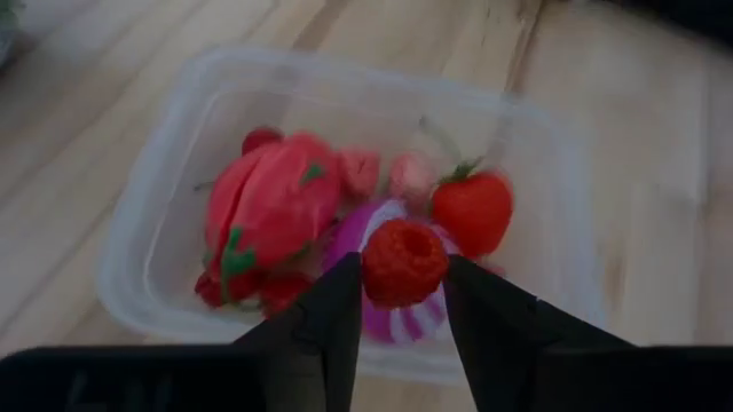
A straight line from the spot at (685,218) to the strawberry at (472,212) would be 173 mm long.
The nearer to the camera, of the spot at (370,56) and the strawberry at (472,212), is the strawberry at (472,212).
The spot at (21,126) lies at roughly 183 mm from the camera.
Between the spot at (69,282) and the spot at (599,153), the nearer to the camera turns out to be the spot at (69,282).
The distance from the camera to the spot at (24,109) is 187 mm.
The estimated depth of the spot at (260,20) from the camera is 239 mm.
The spot at (685,218) has a depth from the camera of 232 mm.
